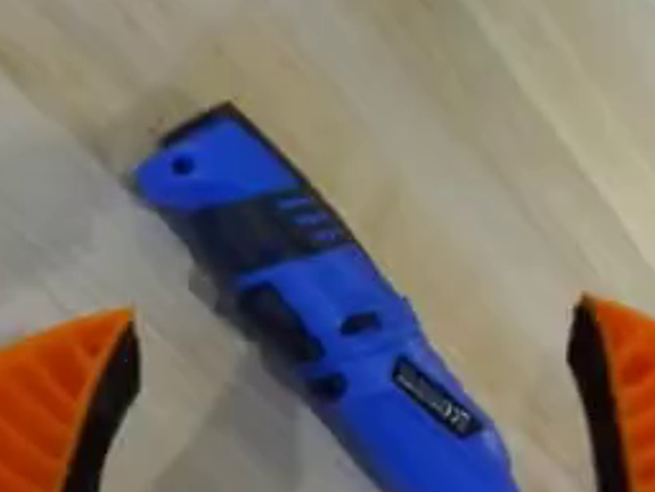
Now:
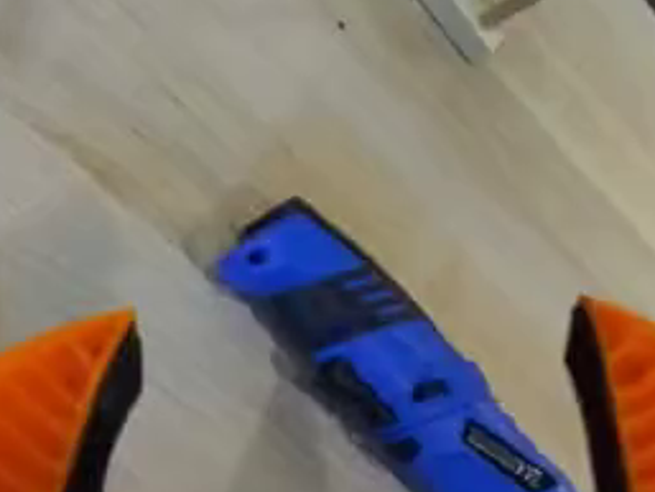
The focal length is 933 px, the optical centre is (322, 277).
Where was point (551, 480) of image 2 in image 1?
[477, 424]
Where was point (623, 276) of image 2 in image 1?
[566, 219]
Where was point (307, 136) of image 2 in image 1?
[243, 35]
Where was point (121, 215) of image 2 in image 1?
[24, 107]
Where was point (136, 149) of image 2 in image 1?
[46, 32]
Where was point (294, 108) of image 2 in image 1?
[231, 2]
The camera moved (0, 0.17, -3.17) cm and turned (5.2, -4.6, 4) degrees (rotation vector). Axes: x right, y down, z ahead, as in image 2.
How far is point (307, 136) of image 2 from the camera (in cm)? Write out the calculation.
In image 1: (243, 35)
Lens distortion: small
Corrected for the turn = (243, 35) rotated by (-5.2, 4.6, -4) degrees = (305, 128)
Parallax in y = 128 − 136 = -8 px, too small to triangulate
Depth by eye ≈ 38.4 cm
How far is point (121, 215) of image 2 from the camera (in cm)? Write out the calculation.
In image 1: (24, 107)
Lens distortion: small
Corrected for the turn = (24, 107) rotated by (-5.2, 4.6, -4) degrees = (100, 214)
Parallax in x = 100 − 121 = -21 px
Pixels from centre = 100 − 322 = -222 px
Depth = (focal length × move right − pixels from centre × move ahead) ÷ parallax = (933 × 0 − (-222) × (-3.17)) ÷ (-21) = (0 − 703.74) ÷ (-21) = -703.74 ÷ (-21) = 33.5 cm
